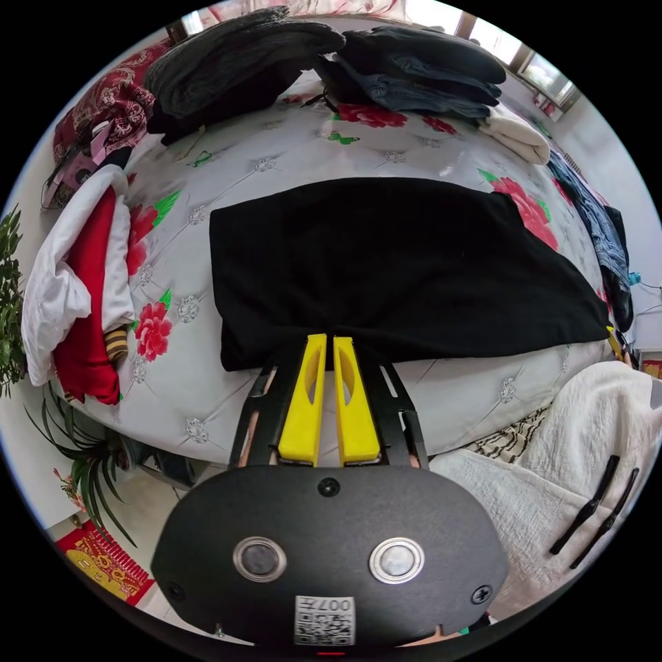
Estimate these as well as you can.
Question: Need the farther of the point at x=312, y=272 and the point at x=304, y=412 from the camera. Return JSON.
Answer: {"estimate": "point at x=312, y=272"}

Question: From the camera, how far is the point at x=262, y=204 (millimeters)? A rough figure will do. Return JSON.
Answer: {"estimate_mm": 155}

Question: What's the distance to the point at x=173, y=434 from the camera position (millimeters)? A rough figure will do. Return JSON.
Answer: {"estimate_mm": 153}

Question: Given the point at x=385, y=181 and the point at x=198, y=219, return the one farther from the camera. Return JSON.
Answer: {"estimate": "point at x=198, y=219"}

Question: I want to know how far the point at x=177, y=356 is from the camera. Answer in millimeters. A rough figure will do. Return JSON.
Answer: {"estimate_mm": 160}

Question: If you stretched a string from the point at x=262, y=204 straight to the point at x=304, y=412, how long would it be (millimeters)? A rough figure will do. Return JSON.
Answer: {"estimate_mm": 186}

